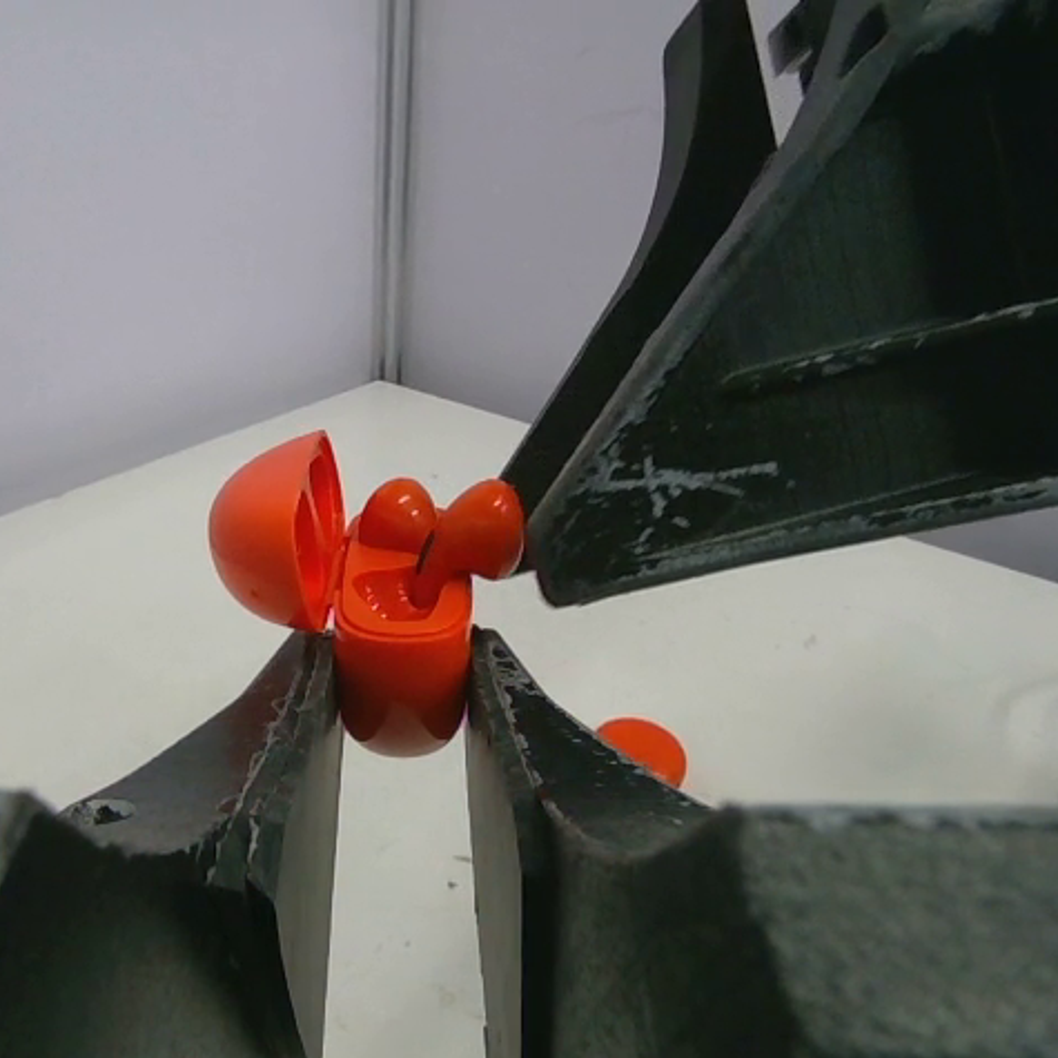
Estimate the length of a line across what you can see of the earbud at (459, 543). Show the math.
Actual size ≈ 1.7 cm
Endpoints: (419, 560), (522, 517)
Size in the image = √((522 - 419)² + (560 - 517)²) = 112 px
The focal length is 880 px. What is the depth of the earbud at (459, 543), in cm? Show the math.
Depth = focal length × actual size / size in the image = 880 × 1.7 / 112 = 13.4 cm
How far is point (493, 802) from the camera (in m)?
0.095
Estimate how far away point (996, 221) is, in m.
0.117
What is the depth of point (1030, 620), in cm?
58.9
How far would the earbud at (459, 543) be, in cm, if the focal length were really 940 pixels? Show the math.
Depth = focal length × actual size / size in the image = 940 × 1.7 / 112 = 14.3 cm
